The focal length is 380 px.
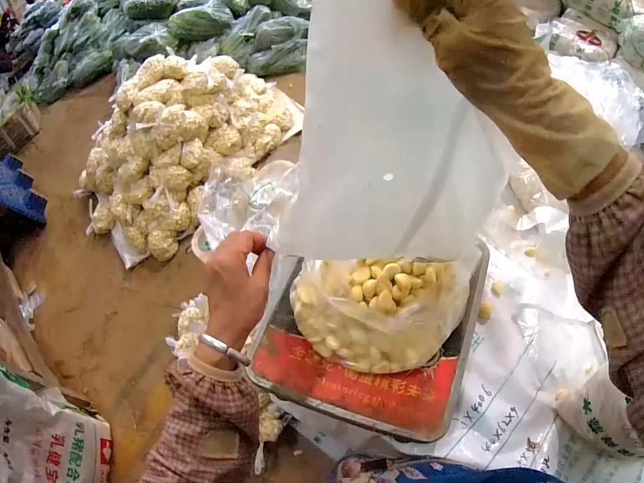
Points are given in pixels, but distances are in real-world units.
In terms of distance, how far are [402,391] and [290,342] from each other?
169mm

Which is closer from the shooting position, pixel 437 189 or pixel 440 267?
pixel 437 189

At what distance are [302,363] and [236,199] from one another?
0.747 m

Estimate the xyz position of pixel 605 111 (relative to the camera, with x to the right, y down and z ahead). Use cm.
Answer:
(67.0, -34.2, 69.1)

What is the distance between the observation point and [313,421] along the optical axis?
1.122m

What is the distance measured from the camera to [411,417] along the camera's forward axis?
43.8cm

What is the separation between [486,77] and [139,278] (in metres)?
1.726

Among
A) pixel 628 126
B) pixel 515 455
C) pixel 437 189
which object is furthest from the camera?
pixel 628 126

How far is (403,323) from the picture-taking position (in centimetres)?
44.8

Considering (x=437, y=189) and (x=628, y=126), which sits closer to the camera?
(x=437, y=189)

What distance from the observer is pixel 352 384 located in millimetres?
477

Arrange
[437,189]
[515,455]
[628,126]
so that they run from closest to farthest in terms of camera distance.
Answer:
[437,189] → [515,455] → [628,126]

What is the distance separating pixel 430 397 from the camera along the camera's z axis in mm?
451

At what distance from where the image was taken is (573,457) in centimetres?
43.5

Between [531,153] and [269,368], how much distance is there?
16.96 inches

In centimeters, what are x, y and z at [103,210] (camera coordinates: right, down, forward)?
(-116.6, -18.1, 175.3)

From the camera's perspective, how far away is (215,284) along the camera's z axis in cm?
33.1

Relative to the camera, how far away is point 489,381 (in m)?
0.531

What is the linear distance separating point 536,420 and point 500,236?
35.7cm

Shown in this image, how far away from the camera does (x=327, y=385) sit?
0.477 meters

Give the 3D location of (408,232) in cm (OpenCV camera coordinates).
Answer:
(8.0, -0.9, 34.3)

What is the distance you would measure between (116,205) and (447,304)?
160.6 cm

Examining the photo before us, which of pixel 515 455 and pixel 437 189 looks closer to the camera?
pixel 437 189
